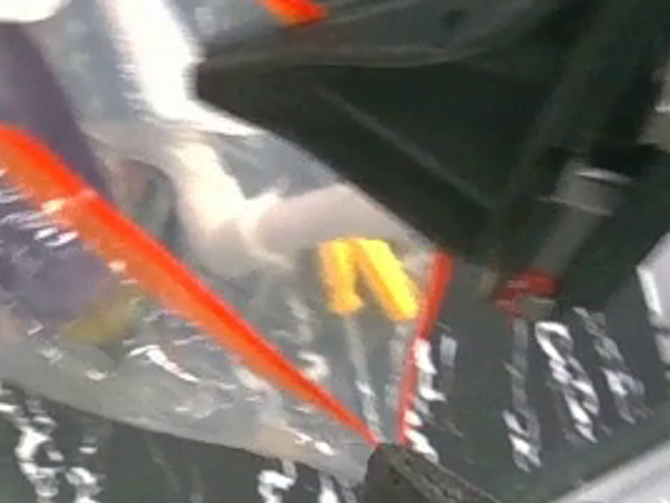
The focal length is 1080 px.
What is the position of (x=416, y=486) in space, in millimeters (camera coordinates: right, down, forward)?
(9, 28, 129)

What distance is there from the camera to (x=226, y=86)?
25.4cm

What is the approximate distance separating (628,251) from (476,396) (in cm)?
49.8

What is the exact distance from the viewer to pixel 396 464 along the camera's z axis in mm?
137

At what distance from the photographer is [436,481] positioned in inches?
4.97

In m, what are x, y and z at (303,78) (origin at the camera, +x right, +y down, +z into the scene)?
(-0.008, -0.037, 0.240)

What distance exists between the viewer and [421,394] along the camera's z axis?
0.663m

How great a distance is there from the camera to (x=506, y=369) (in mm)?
724

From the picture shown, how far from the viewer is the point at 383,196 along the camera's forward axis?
0.255m

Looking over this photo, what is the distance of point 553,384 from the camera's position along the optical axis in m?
0.755

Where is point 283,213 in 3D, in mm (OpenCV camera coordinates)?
(-30, -20, 598)

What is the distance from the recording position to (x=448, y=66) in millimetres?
216

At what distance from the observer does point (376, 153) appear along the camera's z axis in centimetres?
24.7
